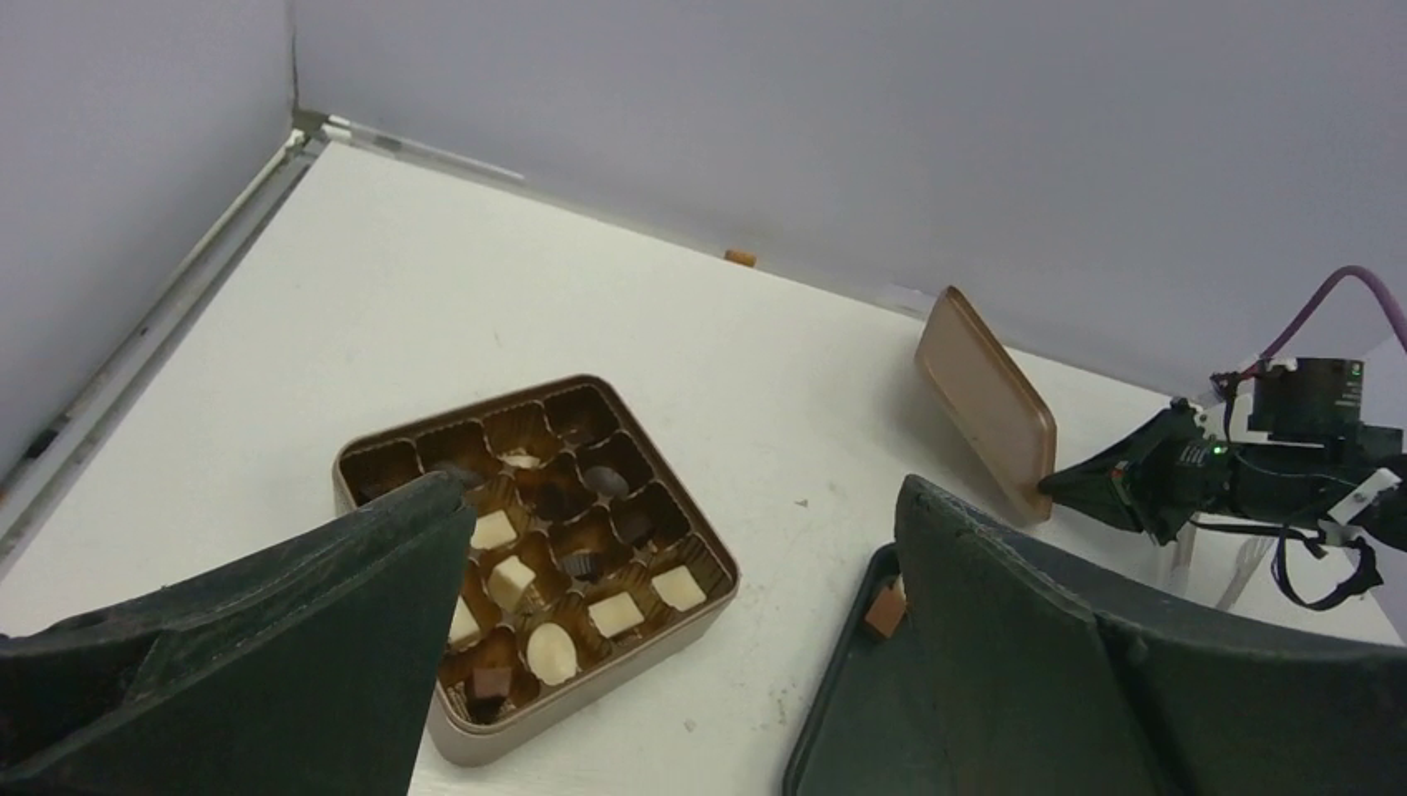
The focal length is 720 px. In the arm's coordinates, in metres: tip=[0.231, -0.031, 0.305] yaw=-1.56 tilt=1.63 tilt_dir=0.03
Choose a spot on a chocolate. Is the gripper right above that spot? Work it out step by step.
Chocolate: at (616, 614)
Going straight down, the gripper lands: below the image
Error right in the image ≈ 0.049 m
Error up in the image ≈ 0.108 m
Image right, in the arm's axes = (cos(yaw), sin(yaw)) = (cos(-1.56), sin(-1.56)) = (0.011, -1.000)
Image up, in the arm's axes = (-sin(yaw), cos(yaw)) = (1.000, 0.011)
Move = error right · image right + error up · image up = 0.049 · (0.011, -1.000) + 0.108 · (1.000, 0.011) = (0.109, -0.048) m
New position = tip + move = (0.231, -0.031) + (0.109, -0.048) = (0.340, -0.079) m
Distance to move = √(0.109² + (-0.048)²) = 0.119 m
Lined up (within 0.02 m)? 0.119 ≥ 0.02, so no
